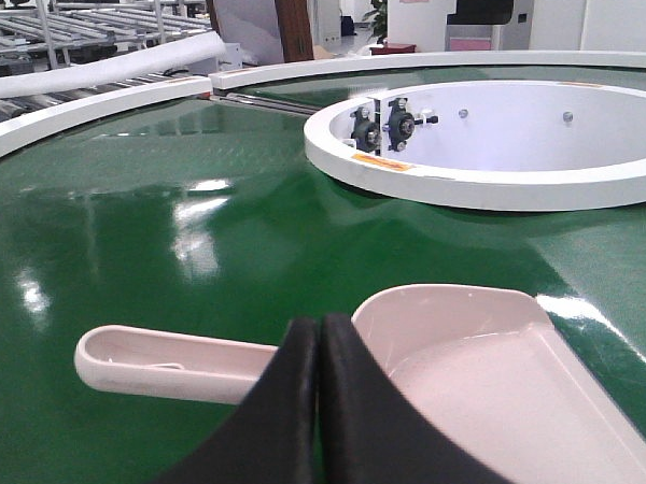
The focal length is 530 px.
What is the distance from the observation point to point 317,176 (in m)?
0.705

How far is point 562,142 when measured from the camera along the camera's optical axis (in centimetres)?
103.2

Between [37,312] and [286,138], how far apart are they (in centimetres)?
54.5

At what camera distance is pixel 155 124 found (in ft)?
3.373

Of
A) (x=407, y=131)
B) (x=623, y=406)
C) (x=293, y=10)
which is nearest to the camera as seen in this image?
(x=623, y=406)

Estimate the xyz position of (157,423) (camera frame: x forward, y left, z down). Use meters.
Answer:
(0.323, 0.099, 0.108)

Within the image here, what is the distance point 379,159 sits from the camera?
0.639 metres

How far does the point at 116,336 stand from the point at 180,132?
30.65 inches

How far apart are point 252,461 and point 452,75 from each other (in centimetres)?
148.0

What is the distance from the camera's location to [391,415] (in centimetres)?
7.8

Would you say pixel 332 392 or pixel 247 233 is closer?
pixel 332 392

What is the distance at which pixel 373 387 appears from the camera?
86mm

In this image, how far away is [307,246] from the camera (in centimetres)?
52.4

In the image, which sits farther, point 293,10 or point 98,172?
point 293,10

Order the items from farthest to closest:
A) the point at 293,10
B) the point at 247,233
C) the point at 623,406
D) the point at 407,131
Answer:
the point at 293,10 → the point at 407,131 → the point at 247,233 → the point at 623,406

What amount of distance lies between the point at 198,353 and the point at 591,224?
1.423 ft

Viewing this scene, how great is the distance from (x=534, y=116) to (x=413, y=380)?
2.838 ft

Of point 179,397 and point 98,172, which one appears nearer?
point 179,397

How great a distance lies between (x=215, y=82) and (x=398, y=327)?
1.137 metres

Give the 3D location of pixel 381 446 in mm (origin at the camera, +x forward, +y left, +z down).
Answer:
(70, -7, 26)

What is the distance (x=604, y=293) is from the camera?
0.421 m

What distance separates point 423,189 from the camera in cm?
58.9

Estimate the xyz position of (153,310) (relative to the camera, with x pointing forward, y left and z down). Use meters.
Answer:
(0.433, 0.138, 0.055)
